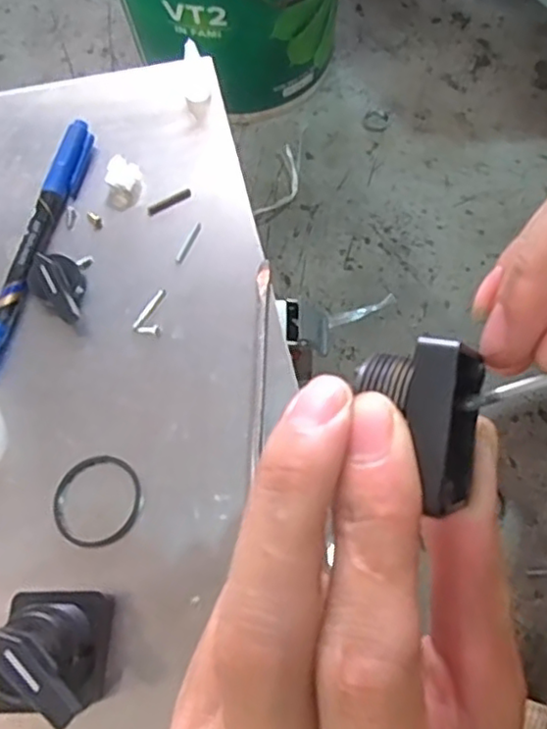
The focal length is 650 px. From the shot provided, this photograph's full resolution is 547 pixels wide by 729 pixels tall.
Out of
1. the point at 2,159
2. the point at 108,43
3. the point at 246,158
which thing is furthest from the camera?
the point at 108,43

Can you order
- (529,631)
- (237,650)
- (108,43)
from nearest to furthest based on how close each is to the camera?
(237,650), (529,631), (108,43)

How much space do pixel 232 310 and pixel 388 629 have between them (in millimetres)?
204

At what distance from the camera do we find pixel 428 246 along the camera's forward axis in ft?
2.37

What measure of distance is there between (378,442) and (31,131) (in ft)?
0.97

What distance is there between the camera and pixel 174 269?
0.31 m

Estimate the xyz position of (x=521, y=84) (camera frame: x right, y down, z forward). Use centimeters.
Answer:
(33.4, -37.5, 80.4)

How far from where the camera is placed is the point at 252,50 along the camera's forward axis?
683 mm

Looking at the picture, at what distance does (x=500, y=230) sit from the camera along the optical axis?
2.374ft

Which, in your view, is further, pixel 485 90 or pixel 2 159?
pixel 485 90

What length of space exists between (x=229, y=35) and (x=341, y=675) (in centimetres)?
67.6

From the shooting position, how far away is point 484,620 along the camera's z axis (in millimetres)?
158

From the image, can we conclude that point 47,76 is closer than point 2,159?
No

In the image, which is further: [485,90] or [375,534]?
[485,90]

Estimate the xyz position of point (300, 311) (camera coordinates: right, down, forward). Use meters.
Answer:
(0.027, -0.052, 0.614)

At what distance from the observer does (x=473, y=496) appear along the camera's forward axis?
0.16m

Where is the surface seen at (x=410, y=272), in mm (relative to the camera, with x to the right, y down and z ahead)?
(155, -105, 713)

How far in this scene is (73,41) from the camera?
86.8cm

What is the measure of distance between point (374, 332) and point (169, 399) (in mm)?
429

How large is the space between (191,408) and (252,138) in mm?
575

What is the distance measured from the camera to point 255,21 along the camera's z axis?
0.64m

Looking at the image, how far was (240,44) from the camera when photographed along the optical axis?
672 mm

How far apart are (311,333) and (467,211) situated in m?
0.28
